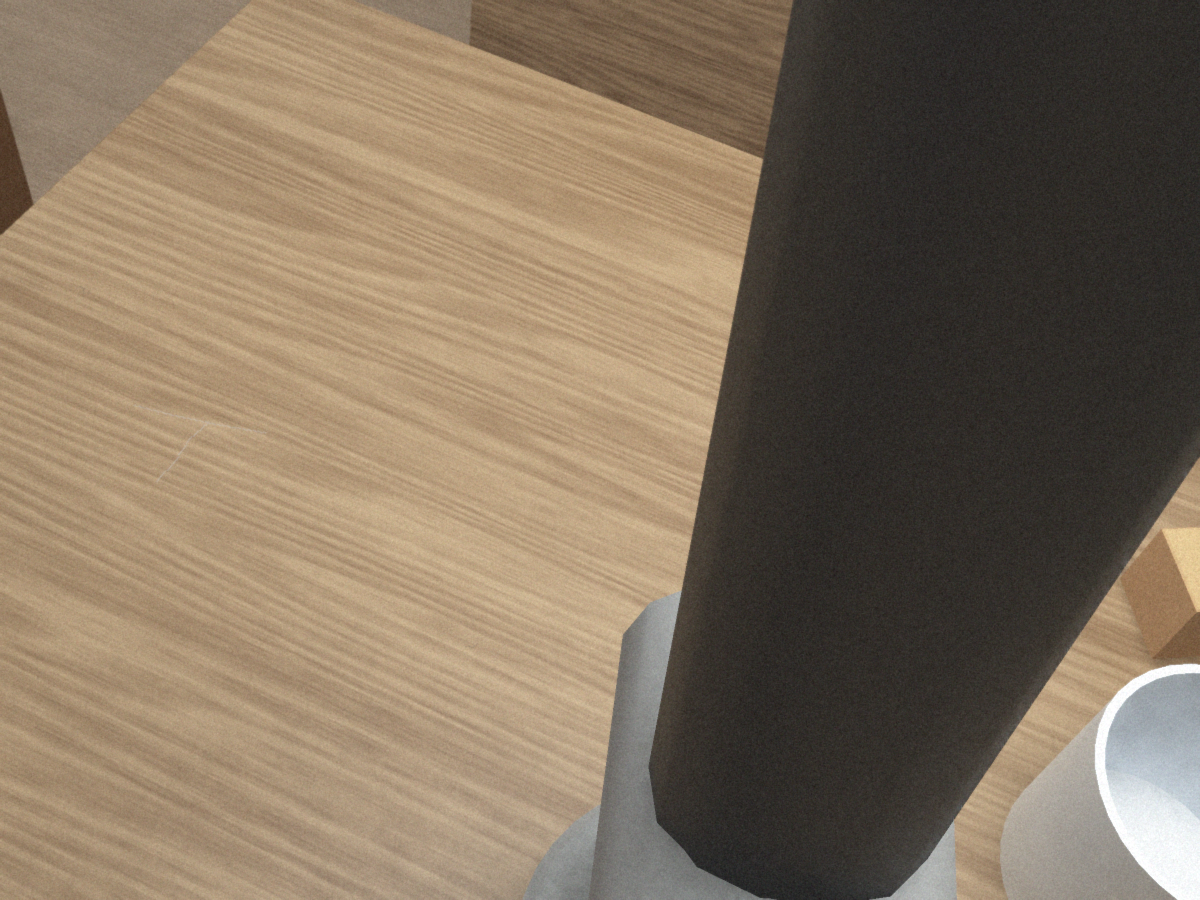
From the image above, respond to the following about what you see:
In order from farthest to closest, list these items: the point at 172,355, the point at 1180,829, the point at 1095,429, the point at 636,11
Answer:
the point at 636,11
the point at 172,355
the point at 1180,829
the point at 1095,429

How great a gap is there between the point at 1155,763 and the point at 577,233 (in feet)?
1.09

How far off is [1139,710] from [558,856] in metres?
0.20

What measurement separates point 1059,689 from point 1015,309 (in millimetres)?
420

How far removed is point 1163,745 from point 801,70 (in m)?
0.40

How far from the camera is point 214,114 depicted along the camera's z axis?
2.134 ft

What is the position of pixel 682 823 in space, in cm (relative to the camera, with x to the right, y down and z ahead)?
(1.7, 7.7, 28.1)

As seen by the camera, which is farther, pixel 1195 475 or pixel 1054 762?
pixel 1195 475

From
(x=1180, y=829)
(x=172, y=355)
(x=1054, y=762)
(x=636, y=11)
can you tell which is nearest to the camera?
(x=1054, y=762)

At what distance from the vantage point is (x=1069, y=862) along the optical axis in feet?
1.40

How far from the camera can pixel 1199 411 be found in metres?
0.15

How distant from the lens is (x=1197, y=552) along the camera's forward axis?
1.697 feet

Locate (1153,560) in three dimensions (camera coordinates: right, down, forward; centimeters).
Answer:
(21.6, 4.3, 52.9)

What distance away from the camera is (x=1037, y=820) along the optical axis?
44.9cm

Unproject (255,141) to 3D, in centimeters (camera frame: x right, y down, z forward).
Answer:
(-16.3, -14.6, 64.3)

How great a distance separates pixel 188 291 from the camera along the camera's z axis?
583mm

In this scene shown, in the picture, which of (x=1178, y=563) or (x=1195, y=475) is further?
(x=1195, y=475)

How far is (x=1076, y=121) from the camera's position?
11.8cm

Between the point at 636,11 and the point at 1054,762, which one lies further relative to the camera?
the point at 636,11

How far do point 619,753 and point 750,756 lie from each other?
0.306 feet

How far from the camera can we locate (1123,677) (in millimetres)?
526

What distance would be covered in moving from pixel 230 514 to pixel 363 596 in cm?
6.3

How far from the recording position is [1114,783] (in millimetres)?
494
